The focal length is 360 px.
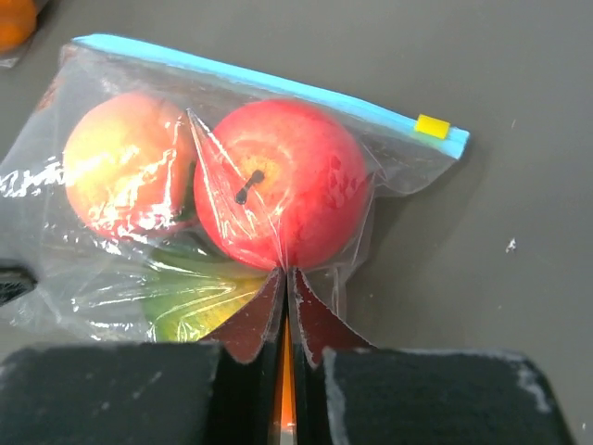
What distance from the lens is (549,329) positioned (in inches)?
6.15

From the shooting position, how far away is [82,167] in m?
0.17

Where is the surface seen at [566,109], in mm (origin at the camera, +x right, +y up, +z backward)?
(124, 53, -164)

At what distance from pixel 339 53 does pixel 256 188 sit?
0.12 metres

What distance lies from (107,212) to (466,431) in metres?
0.17

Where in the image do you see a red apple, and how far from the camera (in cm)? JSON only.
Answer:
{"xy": [278, 185], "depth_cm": 13.8}

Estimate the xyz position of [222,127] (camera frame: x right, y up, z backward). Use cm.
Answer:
(-3.1, 4.1, -15.2)

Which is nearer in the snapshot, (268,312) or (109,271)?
(268,312)

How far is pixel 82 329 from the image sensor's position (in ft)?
0.60

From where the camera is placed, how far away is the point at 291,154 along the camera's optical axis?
0.14 m

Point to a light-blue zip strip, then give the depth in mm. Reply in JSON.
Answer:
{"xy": [278, 88], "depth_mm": 212}

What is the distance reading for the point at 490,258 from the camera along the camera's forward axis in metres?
0.17

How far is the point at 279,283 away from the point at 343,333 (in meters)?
0.04

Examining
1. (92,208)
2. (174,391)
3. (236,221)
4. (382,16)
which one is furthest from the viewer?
(382,16)

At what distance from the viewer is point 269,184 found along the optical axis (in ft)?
0.46

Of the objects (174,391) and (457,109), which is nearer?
(174,391)

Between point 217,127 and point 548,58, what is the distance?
0.16m

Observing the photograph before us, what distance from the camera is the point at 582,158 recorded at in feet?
0.52

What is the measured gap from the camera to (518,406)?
0.03m
